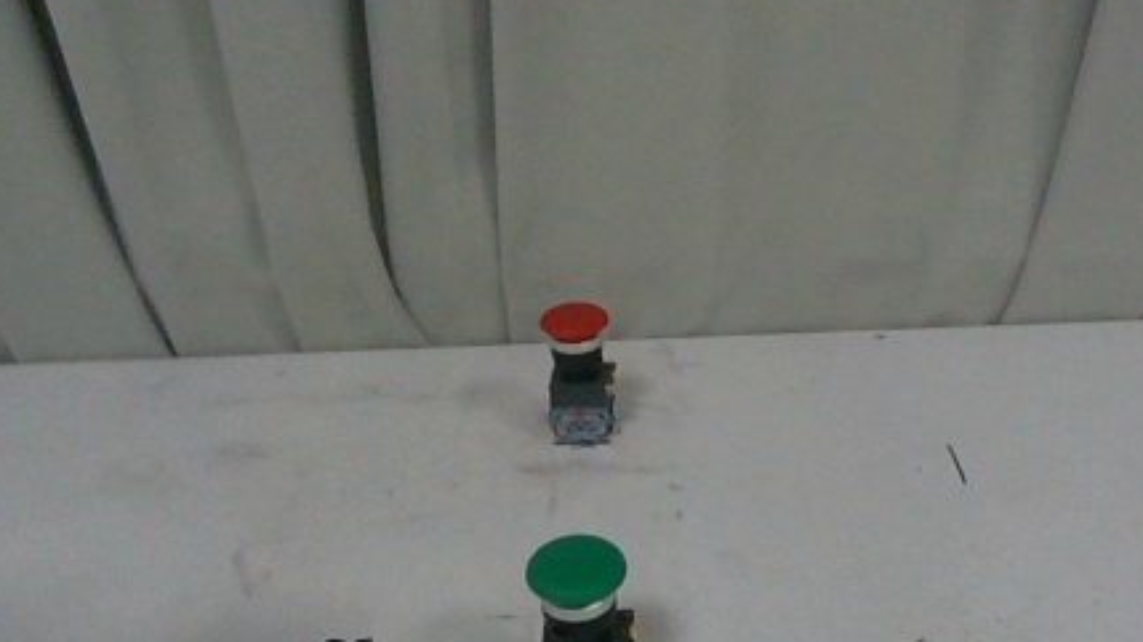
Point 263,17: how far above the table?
Approximately 9.0 in.
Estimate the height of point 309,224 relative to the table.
Approximately 4.1 in.
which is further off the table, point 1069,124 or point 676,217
Point 1069,124.
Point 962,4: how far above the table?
Approximately 8.6 in.
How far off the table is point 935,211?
Approximately 3.6 in.
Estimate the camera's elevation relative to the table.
Approximately 13.3 in.
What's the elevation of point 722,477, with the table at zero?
Approximately 0.0 in.
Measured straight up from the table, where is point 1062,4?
Approximately 8.5 in.
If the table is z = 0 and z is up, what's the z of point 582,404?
Approximately 1.2 in.
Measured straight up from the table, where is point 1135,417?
Approximately 0.0 in.
